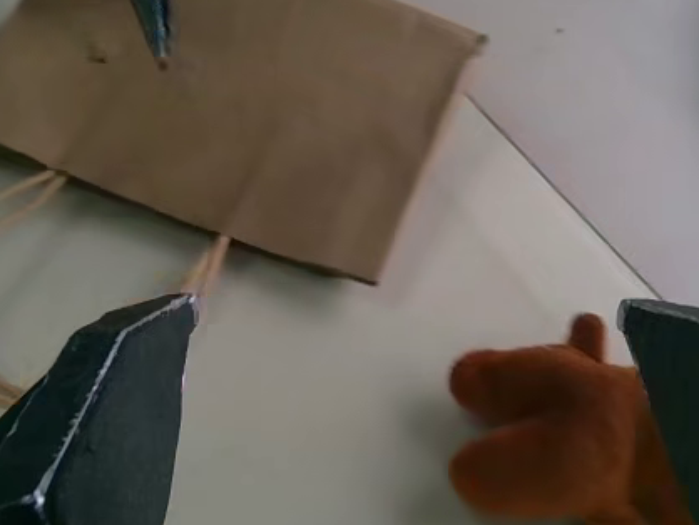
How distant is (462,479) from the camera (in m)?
0.213

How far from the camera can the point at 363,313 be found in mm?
261

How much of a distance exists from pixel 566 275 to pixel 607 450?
11.0cm

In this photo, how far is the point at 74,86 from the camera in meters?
0.284

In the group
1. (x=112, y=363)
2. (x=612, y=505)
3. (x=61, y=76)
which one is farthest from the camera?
(x=61, y=76)

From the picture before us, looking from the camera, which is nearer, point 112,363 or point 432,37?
point 112,363

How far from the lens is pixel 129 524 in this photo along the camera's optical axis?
0.073 m

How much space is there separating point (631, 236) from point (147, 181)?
0.223 meters

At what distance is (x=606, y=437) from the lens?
197 millimetres

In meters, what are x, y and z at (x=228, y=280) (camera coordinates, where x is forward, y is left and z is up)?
(0.261, 0.047, -0.007)

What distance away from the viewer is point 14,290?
24.0 centimetres

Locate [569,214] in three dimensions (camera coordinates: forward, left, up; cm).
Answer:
(31.9, -10.7, 2.3)

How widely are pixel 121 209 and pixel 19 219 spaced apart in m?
0.039

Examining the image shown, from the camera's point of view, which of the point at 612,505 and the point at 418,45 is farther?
the point at 418,45

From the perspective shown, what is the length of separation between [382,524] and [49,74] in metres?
0.228

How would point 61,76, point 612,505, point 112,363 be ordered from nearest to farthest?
point 112,363 < point 612,505 < point 61,76

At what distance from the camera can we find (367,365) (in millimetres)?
246

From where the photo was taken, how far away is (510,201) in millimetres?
319

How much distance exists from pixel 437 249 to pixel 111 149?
14.5cm

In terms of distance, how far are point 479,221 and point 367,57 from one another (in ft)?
0.303

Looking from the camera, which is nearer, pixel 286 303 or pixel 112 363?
pixel 112 363

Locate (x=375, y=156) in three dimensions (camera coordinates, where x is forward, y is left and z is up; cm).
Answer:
(28.5, -1.2, 4.6)

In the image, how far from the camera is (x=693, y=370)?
83 millimetres
